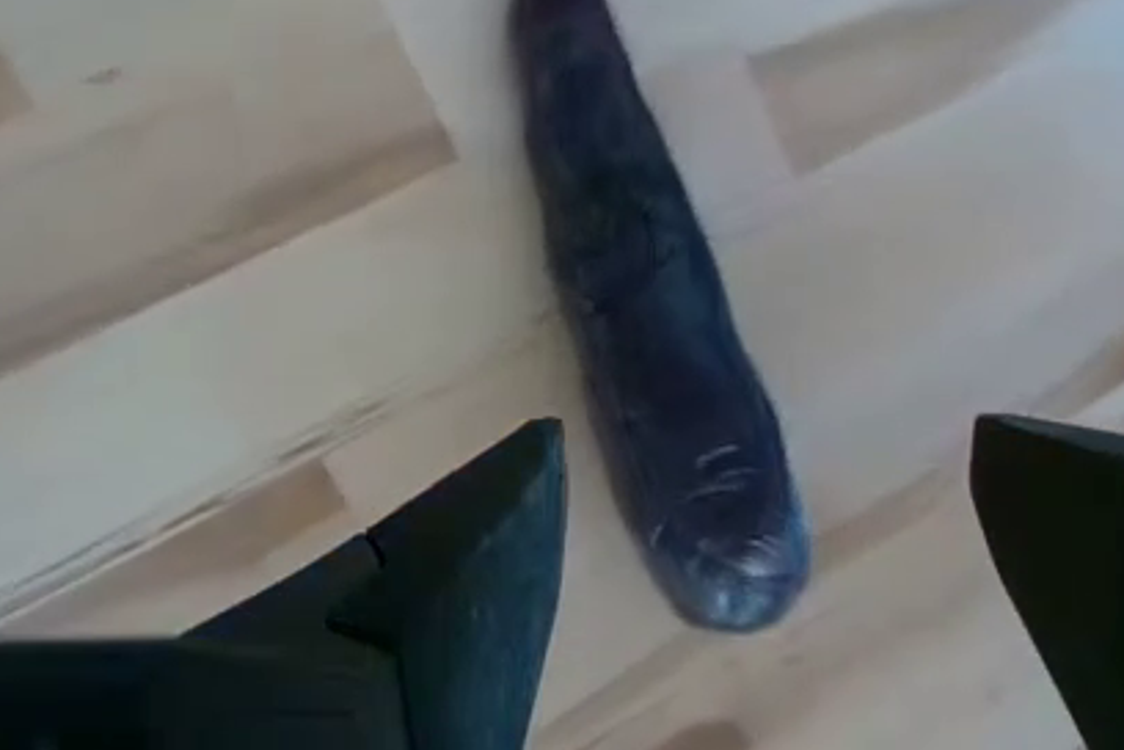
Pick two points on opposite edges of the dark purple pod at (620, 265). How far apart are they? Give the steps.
Real span ~ 3.3 cm
Endpoints: (555, 288), (707, 237)
Span in the image = sqrt((707 - 555)**2 + (288 - 237)**2) = 160 px
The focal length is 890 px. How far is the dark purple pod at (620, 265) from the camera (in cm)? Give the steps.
Depth = focal length * real span / span in the image = 890 * 3.3 / 160 = 18.4 cm
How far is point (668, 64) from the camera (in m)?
0.209
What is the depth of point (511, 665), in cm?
8.2
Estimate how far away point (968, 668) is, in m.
0.245
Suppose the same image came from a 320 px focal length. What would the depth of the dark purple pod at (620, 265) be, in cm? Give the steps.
Depth = focal length * real span / span in the image = 320 * 3.3 / 160 = 6.6 cm
